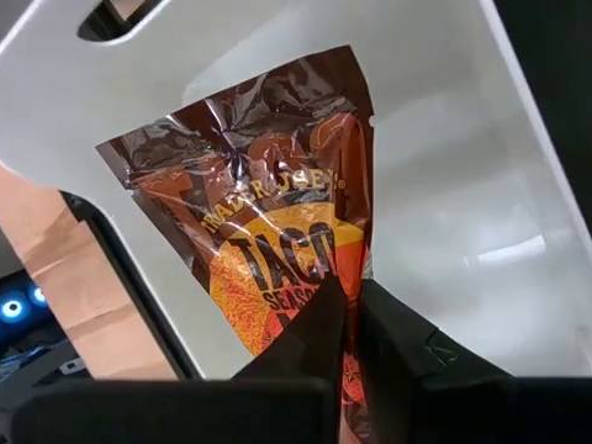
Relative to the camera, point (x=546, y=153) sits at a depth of 13.8 centimeters.
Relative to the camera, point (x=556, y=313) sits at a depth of 15.3 centimeters.
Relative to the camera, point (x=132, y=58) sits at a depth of 14.6 centimeters.
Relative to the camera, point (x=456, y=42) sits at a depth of 14.0 centimeters.
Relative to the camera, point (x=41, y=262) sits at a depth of 29.2 centimeters.
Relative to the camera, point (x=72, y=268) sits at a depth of 27.9 centimeters.
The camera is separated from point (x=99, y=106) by 15.6 centimeters.
